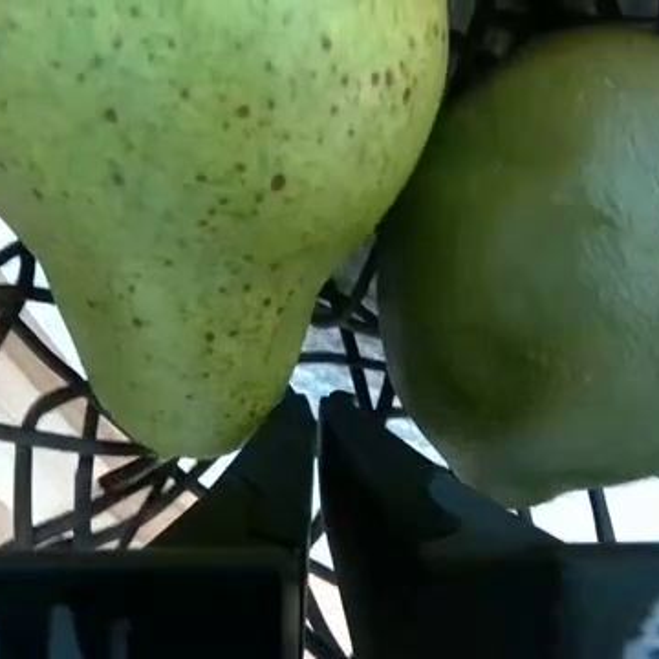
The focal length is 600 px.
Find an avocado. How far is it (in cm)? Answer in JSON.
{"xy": [583, 259], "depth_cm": 8.7}
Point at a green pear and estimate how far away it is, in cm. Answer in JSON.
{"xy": [182, 182], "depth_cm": 7.2}
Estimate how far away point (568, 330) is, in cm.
8.9
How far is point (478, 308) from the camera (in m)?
0.093
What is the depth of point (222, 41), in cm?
6.4
